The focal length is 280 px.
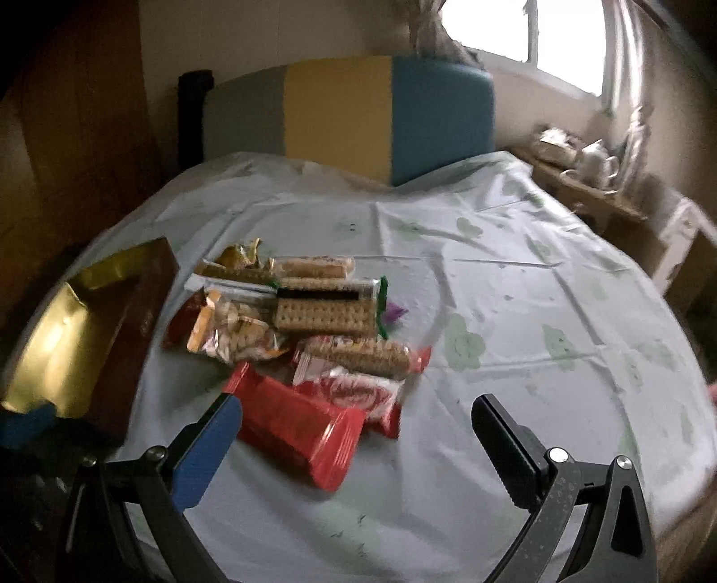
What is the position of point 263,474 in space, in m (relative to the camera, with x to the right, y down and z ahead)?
(-0.067, 0.117, 0.168)

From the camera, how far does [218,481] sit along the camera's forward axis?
16.0 cm

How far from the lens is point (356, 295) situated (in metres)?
0.240

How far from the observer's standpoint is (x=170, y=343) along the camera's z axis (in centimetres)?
24.3

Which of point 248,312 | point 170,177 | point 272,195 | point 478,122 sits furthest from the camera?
point 170,177

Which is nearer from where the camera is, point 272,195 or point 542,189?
point 272,195

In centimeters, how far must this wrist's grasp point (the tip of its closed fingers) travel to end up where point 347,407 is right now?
7.1

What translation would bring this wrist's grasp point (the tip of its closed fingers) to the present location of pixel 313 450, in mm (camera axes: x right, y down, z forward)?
(-28, 52, 32)

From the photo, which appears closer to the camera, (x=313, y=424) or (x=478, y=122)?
(x=313, y=424)

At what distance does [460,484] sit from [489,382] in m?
0.097

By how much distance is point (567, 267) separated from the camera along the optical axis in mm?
334

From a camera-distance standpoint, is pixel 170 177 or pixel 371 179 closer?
pixel 371 179

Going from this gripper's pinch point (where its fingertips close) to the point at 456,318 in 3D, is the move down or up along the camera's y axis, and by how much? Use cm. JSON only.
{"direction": "up", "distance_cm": 3.1}

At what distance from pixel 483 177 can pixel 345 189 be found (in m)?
0.463

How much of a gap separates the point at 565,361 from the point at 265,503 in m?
0.310

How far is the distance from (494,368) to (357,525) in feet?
0.587

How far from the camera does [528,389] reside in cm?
21.2

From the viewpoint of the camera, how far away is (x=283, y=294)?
0.801ft

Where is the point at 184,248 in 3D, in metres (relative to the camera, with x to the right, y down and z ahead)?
(-0.283, -0.107, 0.384)

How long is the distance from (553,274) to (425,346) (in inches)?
9.95

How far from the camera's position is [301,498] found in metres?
0.157

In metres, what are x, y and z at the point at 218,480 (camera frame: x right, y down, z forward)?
(-0.103, 0.126, 0.160)

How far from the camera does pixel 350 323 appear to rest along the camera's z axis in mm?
233

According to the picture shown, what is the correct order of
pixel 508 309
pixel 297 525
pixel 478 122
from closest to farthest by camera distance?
pixel 297 525, pixel 508 309, pixel 478 122

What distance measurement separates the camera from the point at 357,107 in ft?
2.437

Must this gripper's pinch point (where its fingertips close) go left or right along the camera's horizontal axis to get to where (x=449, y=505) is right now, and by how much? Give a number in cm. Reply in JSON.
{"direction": "right", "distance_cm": 6.4}

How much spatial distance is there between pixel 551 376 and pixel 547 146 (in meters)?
1.064
